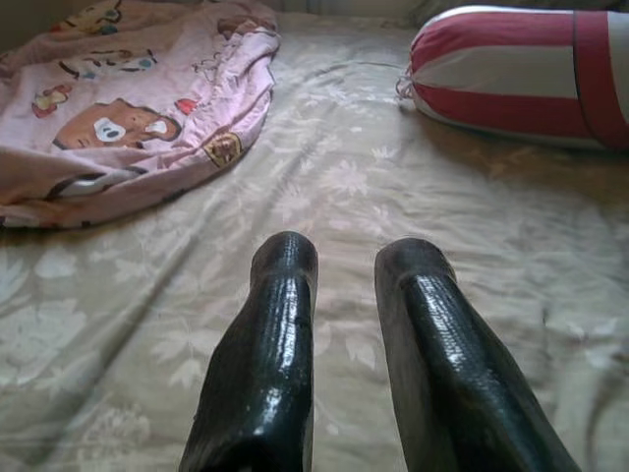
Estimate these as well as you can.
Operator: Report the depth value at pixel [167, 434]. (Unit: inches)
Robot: about 13.7 inches
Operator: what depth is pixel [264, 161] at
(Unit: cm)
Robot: about 66.6 centimeters
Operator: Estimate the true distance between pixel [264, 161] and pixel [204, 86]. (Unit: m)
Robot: about 0.295 meters
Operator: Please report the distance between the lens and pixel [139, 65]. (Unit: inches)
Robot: about 35.8 inches
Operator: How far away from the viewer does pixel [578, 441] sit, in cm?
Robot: about 34.6 centimeters
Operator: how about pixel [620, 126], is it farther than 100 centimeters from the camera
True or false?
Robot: false
